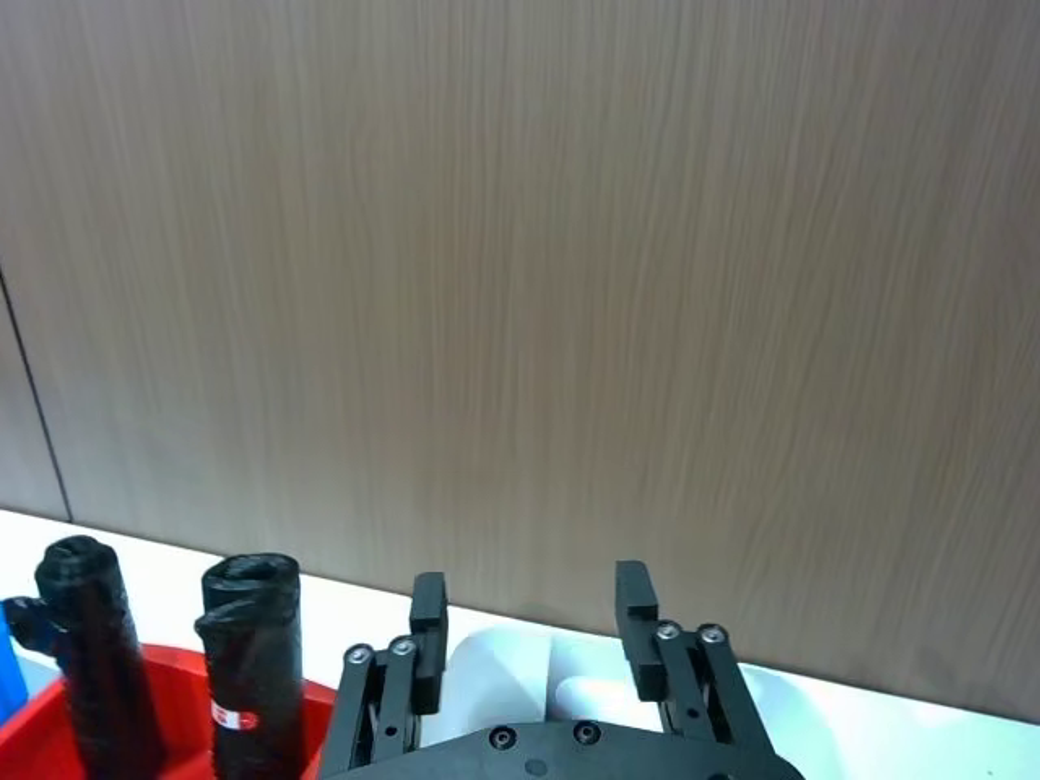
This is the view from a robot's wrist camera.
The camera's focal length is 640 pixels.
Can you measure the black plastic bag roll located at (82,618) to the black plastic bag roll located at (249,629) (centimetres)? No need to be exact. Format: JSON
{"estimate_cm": 10}
